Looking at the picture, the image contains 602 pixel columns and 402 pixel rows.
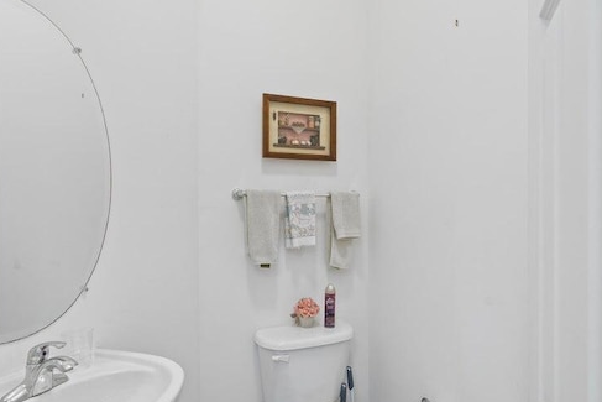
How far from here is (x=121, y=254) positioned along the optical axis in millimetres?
1294

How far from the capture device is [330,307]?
5.34ft

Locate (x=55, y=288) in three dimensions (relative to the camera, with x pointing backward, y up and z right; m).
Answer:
(-1.13, -0.29, -0.79)

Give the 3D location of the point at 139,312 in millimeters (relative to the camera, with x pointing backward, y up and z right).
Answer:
(-1309, -419, -608)

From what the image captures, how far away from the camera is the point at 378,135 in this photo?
1.78 meters

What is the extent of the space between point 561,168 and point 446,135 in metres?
0.95

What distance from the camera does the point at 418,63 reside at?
1.52m

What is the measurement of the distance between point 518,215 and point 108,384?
1.33m

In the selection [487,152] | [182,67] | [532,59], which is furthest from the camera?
[182,67]

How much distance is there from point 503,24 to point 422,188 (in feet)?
2.03

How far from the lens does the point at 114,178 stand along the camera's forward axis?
1299mm

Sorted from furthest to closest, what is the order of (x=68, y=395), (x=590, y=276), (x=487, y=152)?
1. (x=487, y=152)
2. (x=68, y=395)
3. (x=590, y=276)

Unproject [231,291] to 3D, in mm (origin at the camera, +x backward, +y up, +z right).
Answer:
(-1558, -404, -308)

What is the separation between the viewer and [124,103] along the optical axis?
52.2 inches

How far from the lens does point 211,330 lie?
1.51 m

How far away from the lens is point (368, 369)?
1.81m

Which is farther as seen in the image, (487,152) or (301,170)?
(301,170)

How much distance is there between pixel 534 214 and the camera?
61cm

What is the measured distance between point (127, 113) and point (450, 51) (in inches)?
48.1

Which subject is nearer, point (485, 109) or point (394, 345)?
point (485, 109)

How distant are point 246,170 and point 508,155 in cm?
102

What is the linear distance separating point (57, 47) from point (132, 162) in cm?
43

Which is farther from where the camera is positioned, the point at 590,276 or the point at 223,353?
the point at 223,353
